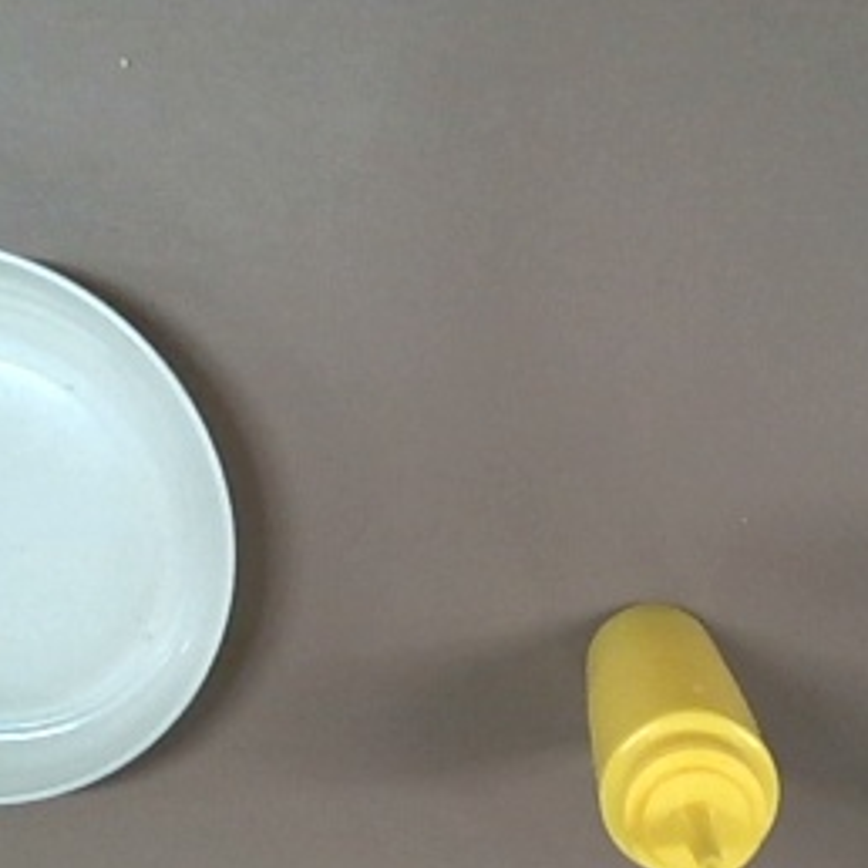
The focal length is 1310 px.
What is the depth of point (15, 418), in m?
0.454
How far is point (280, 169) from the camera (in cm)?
43.9
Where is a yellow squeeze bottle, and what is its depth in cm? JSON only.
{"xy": [677, 745], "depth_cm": 33.3}
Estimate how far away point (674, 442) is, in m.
0.460
